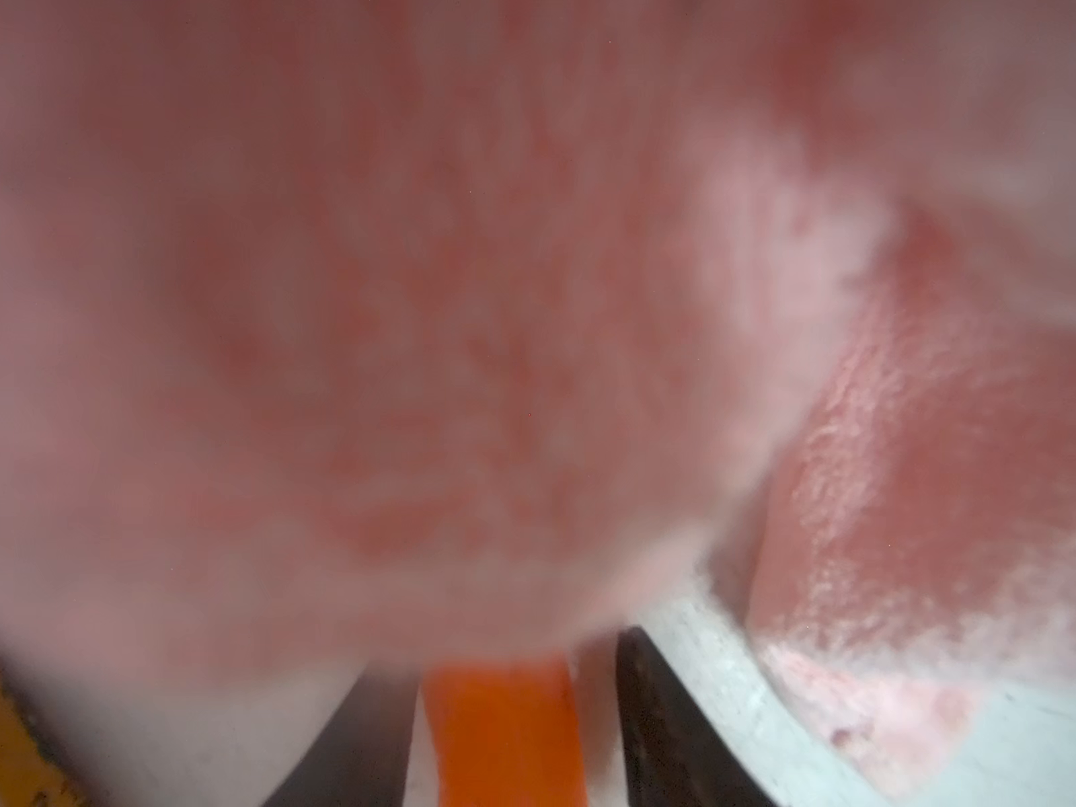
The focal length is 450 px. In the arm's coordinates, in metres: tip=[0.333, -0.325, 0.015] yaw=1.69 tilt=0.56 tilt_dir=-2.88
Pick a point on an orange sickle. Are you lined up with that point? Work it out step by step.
Orange sickle: at (503, 734)
Where the gripper would land: (511, 652)
Gap right in the image ≈ 0.000 m
Gap up in the image ≈ -0.009 m
Image right, in the arm's axes = (cos(yaw), sin(yaw)) = (cos(1.69), sin(1.69)) = (-0.119, 0.993)
Image up, in the arm's axes = (-sin(yaw), cos(yaw)) = (-0.993, -0.119)
Move = gap right × image right + gap up × image up = 0.000 × (-0.119, 0.993) + (-0.009) × (-0.993, -0.119) = (0.009, 0.001) m
Target = tip + move = (0.333, -0.325) + (0.009, 0.001) = (0.342, -0.324) m
Distance to move = √(0.009² + 0.001²) = 0.009 m
Lined up (within 0.02 m)? 0.009 < 0.02, so yes
